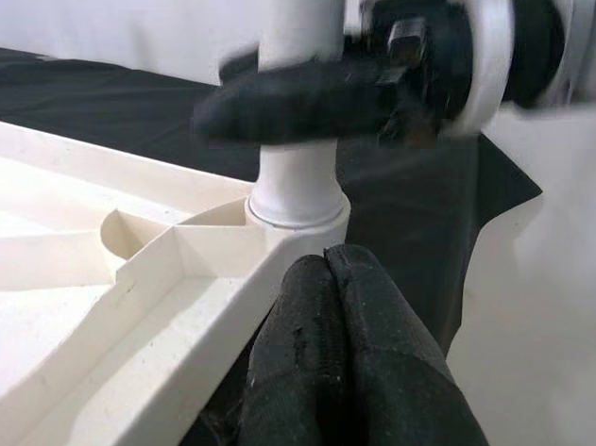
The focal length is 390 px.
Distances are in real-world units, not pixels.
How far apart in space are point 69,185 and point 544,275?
55.3 centimetres

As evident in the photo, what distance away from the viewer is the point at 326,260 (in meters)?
0.09

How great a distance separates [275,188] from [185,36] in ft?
1.71

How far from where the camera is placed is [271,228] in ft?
0.72

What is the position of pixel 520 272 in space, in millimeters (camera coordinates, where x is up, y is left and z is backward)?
(-68, -303, -516)

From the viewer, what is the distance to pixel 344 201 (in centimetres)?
23.7

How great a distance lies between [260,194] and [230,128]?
84 mm

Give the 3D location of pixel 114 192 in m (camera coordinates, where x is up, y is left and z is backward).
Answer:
(0.023, 0.139, -0.293)

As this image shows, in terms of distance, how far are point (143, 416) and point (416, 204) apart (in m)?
0.27

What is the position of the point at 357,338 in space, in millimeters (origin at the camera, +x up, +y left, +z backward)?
(-19, -10, -64)

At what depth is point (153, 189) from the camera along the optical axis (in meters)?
0.29

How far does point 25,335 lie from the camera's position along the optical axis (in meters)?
0.20

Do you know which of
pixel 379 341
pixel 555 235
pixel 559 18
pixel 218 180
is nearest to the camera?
pixel 379 341

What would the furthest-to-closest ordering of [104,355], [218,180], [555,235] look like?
1. [555,235]
2. [218,180]
3. [104,355]

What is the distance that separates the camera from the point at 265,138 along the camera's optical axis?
14.6cm

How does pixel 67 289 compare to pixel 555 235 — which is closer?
pixel 67 289

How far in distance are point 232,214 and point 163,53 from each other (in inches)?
21.06

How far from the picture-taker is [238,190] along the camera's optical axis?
0.27 metres

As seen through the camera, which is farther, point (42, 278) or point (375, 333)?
point (42, 278)

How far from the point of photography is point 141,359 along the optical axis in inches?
7.07

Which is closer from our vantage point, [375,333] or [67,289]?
[375,333]

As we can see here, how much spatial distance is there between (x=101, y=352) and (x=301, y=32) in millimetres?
167

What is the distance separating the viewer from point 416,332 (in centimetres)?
6.4
